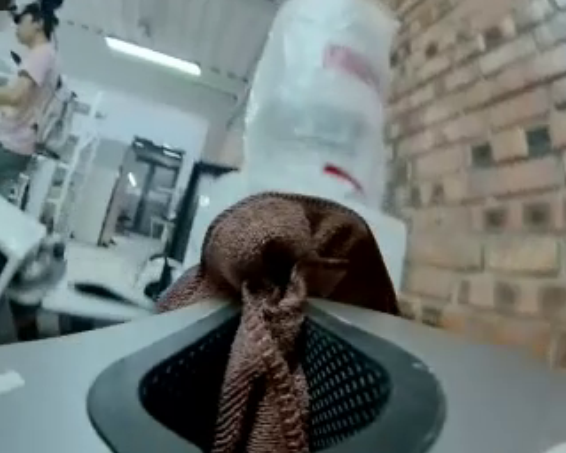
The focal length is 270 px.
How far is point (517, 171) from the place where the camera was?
0.363m

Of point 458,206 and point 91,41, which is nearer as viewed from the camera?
point 458,206

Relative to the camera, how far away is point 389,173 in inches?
25.73

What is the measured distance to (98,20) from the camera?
2.308 m

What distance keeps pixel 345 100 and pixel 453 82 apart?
12.72 inches

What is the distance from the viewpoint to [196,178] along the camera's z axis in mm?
1155

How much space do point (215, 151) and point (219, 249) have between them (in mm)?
4130

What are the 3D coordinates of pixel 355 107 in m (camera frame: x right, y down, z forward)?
(0.118, -0.185, 0.388)

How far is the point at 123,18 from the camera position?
2281mm

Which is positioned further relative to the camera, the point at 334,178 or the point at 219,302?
the point at 334,178

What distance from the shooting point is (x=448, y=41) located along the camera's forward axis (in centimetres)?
49.0

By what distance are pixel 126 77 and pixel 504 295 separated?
173.99 inches

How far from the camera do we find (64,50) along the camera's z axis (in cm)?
263.4

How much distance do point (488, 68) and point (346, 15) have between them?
311mm

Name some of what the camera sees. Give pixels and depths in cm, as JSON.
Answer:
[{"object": "cloth", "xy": [275, 251], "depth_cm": 10.4}]

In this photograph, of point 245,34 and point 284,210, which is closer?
point 284,210

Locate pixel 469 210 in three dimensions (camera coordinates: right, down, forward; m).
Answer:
(0.345, -0.017, 0.446)

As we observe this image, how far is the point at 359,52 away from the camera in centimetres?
39.7
